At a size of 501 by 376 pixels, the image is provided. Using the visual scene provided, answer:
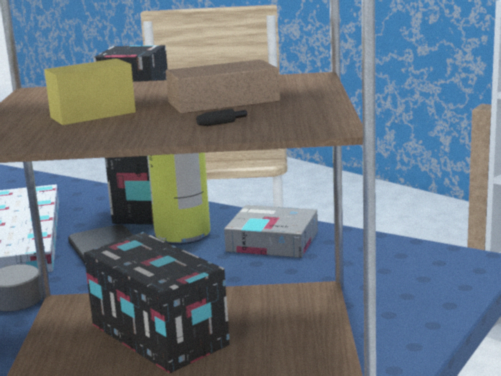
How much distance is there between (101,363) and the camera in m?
0.73

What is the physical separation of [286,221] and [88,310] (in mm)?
252

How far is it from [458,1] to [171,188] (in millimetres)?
2408

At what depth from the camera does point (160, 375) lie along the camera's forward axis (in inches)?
27.79

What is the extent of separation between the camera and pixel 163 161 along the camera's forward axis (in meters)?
0.95

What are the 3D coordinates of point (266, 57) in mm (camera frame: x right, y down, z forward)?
(50, -406, 2643)

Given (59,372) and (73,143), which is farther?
(59,372)

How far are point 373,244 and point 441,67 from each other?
9.038ft

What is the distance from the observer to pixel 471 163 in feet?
8.97

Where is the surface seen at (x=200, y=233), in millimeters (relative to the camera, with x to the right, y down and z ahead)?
(-59, 52, 983)

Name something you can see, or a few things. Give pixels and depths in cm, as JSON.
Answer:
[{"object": "box", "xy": [222, 85], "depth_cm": 66.8}, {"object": "can", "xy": [179, 197], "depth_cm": 96.0}]

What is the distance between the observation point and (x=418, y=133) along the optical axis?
339.2 cm

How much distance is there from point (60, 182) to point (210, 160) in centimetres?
122.2

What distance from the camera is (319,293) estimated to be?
0.83 m

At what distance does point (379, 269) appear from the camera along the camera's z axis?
893 mm

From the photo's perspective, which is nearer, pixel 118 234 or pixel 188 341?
pixel 188 341

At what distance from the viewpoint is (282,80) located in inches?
30.07
